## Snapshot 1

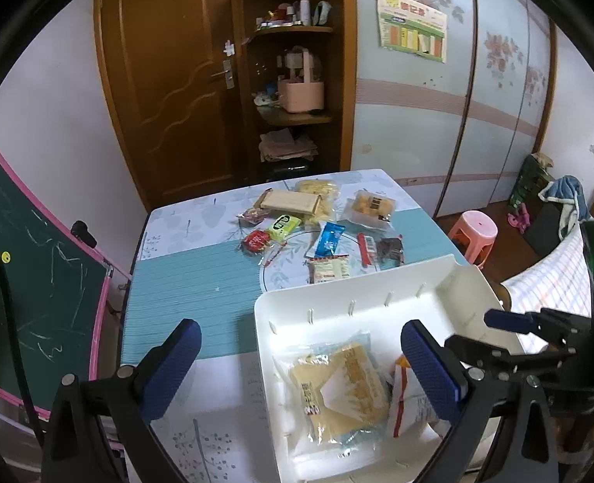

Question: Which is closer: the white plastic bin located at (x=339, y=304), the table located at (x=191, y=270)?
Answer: The white plastic bin.

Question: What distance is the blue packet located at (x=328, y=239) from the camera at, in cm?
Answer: Approx. 41.6 cm.

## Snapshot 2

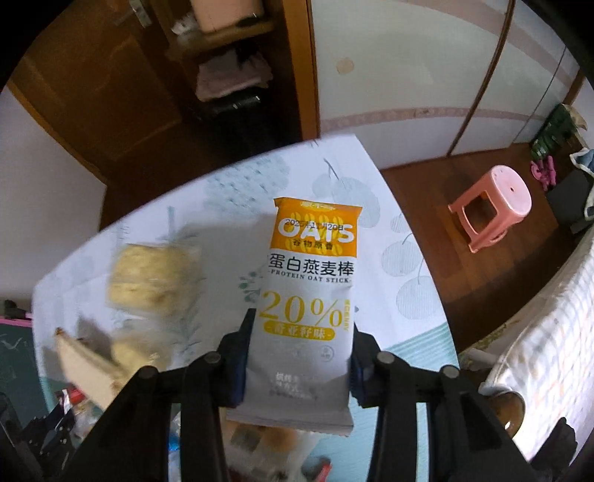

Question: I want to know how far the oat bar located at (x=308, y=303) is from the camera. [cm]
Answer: Approx. 9.9 cm.

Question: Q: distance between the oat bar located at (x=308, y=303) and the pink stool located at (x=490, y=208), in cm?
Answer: Approx. 124.4 cm.

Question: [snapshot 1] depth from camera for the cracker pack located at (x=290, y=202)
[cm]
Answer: Approx. 46.7 cm.

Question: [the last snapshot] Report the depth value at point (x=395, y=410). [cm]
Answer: Approx. 5.0 cm.

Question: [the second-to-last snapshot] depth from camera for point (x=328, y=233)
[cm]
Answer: Approx. 42.3 cm.

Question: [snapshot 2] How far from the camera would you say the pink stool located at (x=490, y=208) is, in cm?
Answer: Approx. 82.5 cm.

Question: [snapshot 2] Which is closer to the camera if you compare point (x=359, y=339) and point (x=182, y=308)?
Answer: Point (x=359, y=339).

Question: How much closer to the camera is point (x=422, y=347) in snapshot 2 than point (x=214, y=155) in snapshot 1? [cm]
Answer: 133.2 cm.

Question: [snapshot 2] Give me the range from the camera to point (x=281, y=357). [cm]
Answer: Approx. 8.7 cm.

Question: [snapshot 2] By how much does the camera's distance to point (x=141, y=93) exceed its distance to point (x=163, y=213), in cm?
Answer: Approx. 50.4 cm.

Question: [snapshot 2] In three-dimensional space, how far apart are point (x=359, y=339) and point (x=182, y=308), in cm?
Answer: Approx. 14.9 cm.

